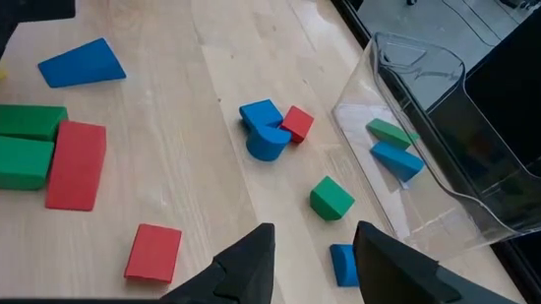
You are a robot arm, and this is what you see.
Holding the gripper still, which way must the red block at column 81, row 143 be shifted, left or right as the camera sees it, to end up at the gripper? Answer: Right.
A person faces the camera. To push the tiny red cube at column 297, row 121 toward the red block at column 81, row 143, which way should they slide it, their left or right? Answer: Right.
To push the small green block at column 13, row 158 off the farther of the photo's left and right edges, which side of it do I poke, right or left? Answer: Left.
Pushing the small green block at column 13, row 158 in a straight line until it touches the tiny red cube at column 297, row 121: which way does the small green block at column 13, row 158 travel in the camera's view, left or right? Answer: Right.
